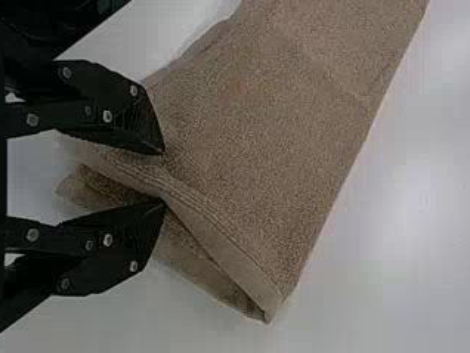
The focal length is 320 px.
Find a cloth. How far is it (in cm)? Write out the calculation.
Pixel: (266, 98)
Endpoints: (156, 72), (350, 164)
Span in the image = √((350 − 156)² + (164 − 72)²) = 215 px
Actual span ≈ 15.9 cm
Distance = focal length × actual span / span in the image = 320 × 15.9 / 215 = 23.7 cm
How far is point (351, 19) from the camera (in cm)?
30.8
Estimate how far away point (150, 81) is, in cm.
21.4
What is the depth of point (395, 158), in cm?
30.2
